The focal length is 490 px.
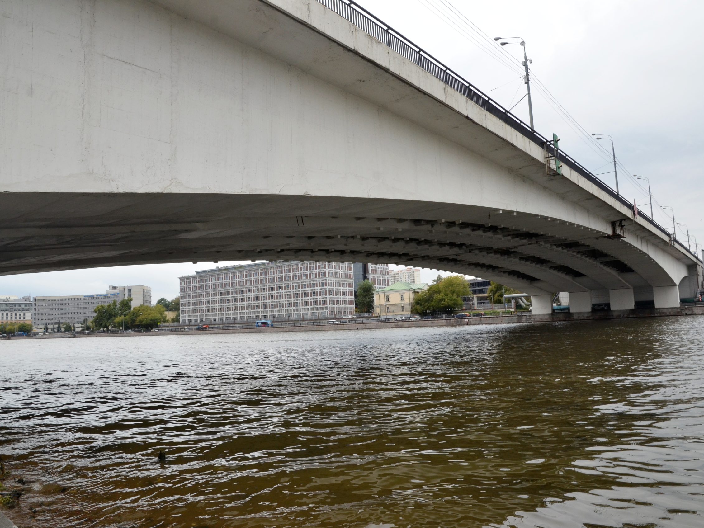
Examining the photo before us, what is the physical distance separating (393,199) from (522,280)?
183 feet

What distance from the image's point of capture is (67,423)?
1154 centimetres

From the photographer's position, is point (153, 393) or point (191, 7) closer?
point (191, 7)

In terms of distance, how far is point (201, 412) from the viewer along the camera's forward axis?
39.1ft

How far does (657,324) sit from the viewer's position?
43060 mm

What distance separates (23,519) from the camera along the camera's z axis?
212 inches

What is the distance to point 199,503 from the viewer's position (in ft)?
18.6

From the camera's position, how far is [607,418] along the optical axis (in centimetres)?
846

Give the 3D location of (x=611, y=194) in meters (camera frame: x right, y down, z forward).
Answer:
(17.04, -4.58, 32.00)

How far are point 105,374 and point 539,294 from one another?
63998 mm

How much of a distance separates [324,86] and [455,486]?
11.7 m

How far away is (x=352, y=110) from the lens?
1496cm

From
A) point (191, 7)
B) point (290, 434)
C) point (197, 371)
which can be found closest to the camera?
point (290, 434)

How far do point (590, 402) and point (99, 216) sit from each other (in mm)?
12583

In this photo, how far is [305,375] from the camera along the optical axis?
19.0 meters

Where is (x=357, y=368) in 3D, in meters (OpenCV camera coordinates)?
(0.24, 4.38, 20.50)

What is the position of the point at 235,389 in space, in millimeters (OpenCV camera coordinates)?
(-3846, 4129, 16139)

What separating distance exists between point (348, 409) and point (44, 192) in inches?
292

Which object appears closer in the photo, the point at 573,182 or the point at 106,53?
the point at 106,53

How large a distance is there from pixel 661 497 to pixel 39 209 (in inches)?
473

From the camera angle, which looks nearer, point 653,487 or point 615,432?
point 653,487

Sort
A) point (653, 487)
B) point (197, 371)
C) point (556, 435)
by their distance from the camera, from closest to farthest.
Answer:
point (653, 487) → point (556, 435) → point (197, 371)

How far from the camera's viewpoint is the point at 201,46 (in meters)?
11.4
